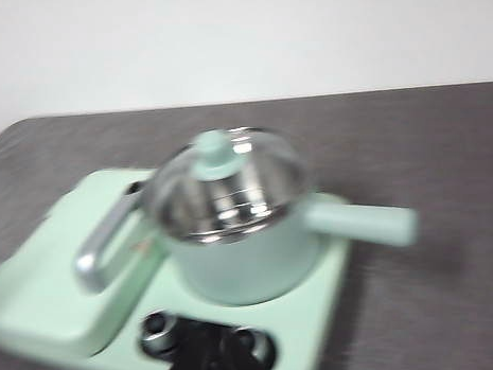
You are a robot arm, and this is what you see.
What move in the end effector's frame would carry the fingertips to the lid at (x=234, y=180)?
1.9 centimetres right, 3.9 centimetres down, 31.8 centimetres forward

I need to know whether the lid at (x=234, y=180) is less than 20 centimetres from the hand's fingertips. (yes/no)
no

